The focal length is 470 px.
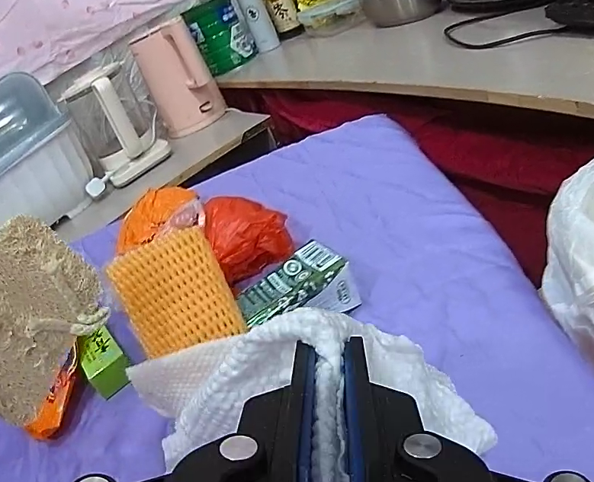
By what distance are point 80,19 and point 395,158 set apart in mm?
844

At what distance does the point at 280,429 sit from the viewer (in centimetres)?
8.3

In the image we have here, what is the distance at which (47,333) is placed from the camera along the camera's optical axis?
0.213m

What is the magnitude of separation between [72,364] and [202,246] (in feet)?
0.605

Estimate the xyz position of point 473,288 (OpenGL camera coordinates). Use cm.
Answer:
(12.8, -3.5, -32.6)

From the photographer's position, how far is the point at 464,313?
0.311 meters

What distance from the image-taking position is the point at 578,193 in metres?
0.303

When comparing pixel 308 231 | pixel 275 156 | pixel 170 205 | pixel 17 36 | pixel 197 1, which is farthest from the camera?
pixel 197 1

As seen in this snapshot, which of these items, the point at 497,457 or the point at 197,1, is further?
the point at 197,1

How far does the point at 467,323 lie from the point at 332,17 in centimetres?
85.9

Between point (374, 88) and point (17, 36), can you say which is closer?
point (374, 88)

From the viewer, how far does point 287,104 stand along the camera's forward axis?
91.1 centimetres

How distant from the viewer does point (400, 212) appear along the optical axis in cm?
43.1

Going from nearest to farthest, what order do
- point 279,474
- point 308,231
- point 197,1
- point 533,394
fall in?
point 279,474 → point 533,394 → point 308,231 → point 197,1

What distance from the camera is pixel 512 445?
0.732ft

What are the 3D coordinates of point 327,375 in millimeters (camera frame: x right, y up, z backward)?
(7, -31, -108)

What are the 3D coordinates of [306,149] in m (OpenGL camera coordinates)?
(0.011, 0.120, -0.614)

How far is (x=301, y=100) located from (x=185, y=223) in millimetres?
524

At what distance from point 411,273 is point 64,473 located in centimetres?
32.4

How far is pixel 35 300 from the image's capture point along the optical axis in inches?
8.27

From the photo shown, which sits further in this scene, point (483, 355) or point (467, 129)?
point (467, 129)

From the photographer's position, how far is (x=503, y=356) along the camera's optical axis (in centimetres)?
27.2

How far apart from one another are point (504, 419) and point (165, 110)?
91.5 centimetres
